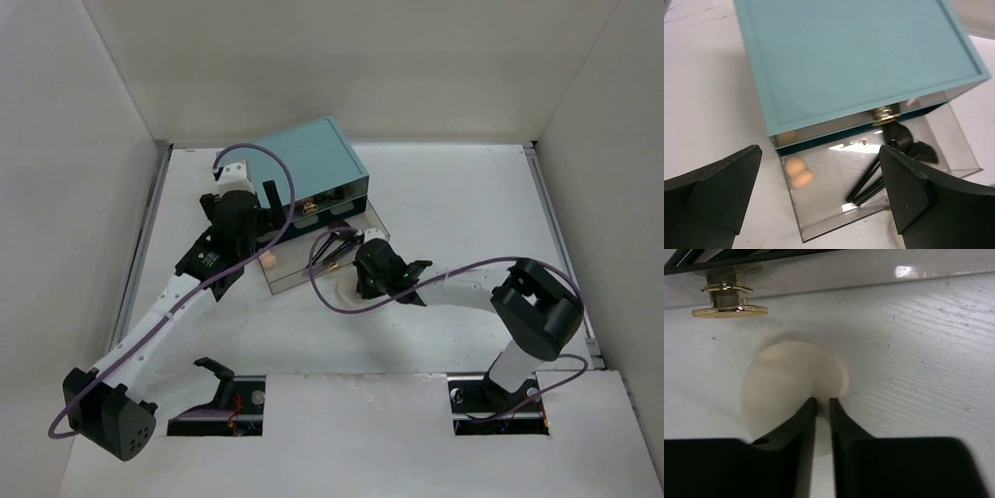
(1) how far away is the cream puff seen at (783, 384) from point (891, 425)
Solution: 3.5 inches
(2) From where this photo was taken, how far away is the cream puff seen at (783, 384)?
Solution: 6.3 inches
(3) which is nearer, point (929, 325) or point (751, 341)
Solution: point (929, 325)
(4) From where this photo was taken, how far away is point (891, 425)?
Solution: 5.9 inches
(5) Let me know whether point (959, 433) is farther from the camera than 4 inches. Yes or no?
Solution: yes
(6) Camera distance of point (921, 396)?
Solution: 5.6 inches
